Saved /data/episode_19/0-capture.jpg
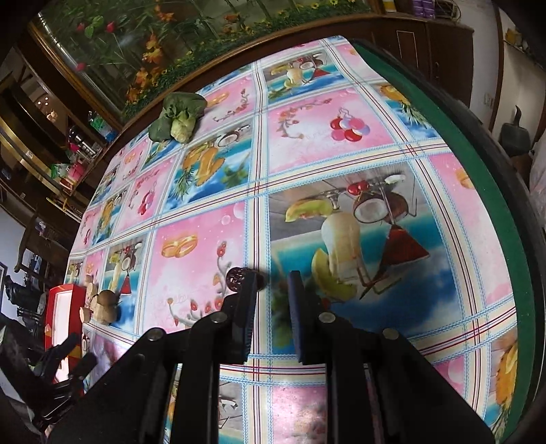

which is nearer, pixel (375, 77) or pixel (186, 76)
pixel (375, 77)
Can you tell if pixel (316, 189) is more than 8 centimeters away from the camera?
Yep
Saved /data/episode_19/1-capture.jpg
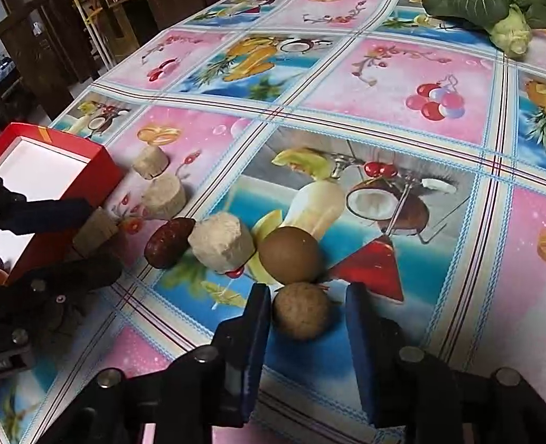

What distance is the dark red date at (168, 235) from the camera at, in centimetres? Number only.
15.4
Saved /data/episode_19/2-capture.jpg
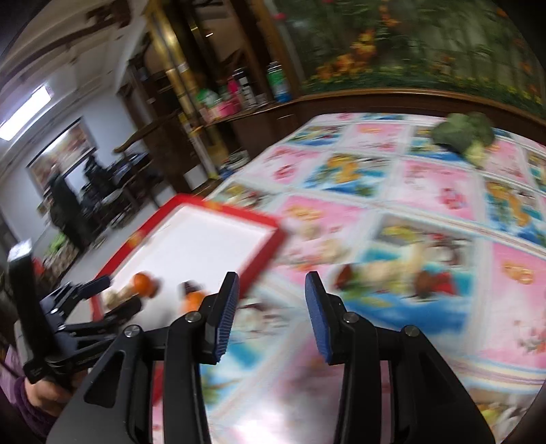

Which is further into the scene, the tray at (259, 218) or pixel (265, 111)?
pixel (265, 111)
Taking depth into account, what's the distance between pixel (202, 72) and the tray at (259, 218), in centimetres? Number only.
215.7
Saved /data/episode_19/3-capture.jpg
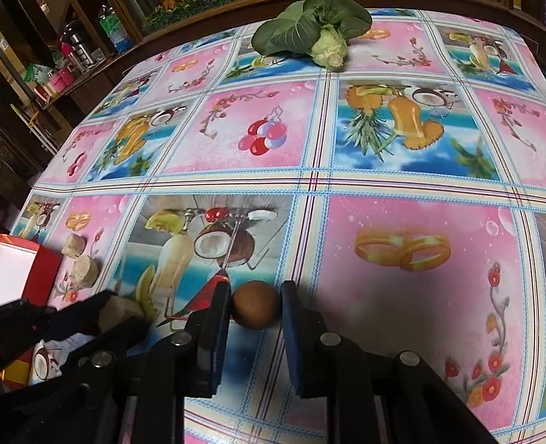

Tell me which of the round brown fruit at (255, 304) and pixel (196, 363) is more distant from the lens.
round brown fruit at (255, 304)
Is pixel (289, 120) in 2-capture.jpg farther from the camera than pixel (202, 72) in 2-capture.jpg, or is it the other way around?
pixel (202, 72) in 2-capture.jpg
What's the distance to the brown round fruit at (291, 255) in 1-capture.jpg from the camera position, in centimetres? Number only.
12.3
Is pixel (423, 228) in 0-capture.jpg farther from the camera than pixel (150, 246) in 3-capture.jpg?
Nope
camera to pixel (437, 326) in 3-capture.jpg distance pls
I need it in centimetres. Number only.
10.0
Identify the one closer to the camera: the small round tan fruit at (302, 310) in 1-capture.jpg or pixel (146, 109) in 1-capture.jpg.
small round tan fruit at (302, 310) in 1-capture.jpg
